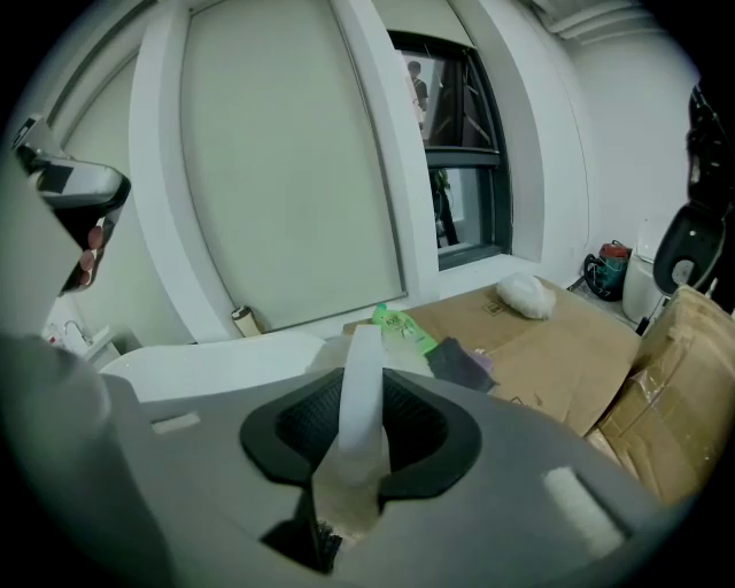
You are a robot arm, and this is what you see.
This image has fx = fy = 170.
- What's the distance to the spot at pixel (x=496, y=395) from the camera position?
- 24.3 cm.
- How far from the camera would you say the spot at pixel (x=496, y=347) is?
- 32.7 cm.
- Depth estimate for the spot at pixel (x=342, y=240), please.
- 70.2 cm.
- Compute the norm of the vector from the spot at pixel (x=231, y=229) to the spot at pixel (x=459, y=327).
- 89.5 cm.
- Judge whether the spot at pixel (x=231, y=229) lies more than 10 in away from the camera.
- Yes.
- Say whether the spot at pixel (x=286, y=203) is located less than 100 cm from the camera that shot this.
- Yes.
